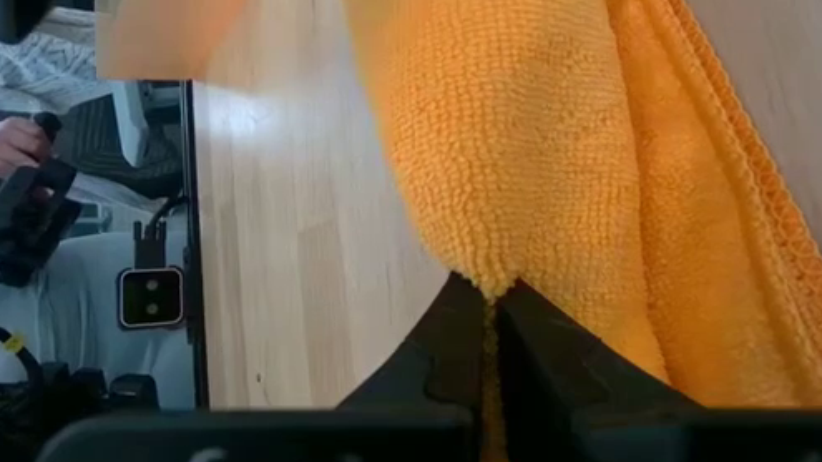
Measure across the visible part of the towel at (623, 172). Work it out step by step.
Physical span ≈ 6.7 cm
Edge pixels: (452, 267), (741, 108)
Span in pixels = √((741 - 452)² + (267 - 108)²) = 330 px
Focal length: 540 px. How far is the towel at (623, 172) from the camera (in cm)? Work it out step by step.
Distance from the camera = focal length · physical span / span in pixels = 540 · 6.7 / 330 = 11.0 cm
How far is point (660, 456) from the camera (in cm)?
3.6
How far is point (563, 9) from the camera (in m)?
0.114
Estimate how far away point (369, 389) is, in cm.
6.5
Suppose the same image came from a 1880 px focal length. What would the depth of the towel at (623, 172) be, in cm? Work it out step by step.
Distance from the camera = focal length · physical span / span in pixels = 1880 · 6.7 / 330 = 38.2 cm
